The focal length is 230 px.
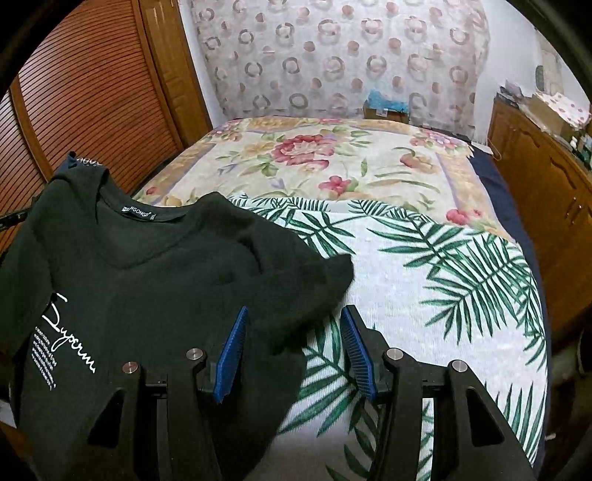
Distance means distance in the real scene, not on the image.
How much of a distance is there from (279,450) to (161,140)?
1.224 metres

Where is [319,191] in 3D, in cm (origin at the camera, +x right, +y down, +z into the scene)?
(6.6, -17.6, 63.6)

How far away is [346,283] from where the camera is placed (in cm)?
14.2

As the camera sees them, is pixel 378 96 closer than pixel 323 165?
No

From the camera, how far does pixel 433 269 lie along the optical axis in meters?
0.146

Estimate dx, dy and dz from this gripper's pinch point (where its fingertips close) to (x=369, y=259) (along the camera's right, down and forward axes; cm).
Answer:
(5.1, -3.2, 3.1)

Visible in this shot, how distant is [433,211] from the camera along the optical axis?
1.766ft

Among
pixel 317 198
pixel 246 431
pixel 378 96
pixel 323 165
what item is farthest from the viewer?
pixel 378 96

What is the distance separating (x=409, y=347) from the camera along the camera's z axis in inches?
4.63

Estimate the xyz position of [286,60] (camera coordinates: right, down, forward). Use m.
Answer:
(-0.071, -1.419, 1.264)

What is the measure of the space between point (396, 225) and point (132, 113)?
3.657 ft

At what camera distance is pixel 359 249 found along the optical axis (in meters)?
0.167

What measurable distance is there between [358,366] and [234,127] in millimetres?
1228

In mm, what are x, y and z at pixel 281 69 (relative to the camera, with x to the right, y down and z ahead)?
(-106, -1378, 1329)

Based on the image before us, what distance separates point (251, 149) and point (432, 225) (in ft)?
2.872

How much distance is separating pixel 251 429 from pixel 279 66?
192.7cm

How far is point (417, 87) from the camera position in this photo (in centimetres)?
112.2

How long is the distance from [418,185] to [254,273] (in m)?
0.644

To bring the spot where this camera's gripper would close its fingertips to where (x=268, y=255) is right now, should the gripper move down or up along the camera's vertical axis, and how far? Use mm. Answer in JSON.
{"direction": "up", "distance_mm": 36}

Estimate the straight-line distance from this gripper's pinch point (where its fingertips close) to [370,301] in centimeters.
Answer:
4.8

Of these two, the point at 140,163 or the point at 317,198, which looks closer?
the point at 317,198

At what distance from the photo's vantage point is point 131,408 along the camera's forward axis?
43 millimetres

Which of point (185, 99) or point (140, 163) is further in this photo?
point (185, 99)

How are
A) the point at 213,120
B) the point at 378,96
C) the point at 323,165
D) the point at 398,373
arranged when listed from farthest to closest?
the point at 213,120
the point at 378,96
the point at 323,165
the point at 398,373

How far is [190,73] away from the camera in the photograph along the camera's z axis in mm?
1343

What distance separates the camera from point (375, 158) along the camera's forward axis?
73.0cm

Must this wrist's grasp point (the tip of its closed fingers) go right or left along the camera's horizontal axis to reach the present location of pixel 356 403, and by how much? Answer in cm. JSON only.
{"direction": "right", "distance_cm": 3.1}
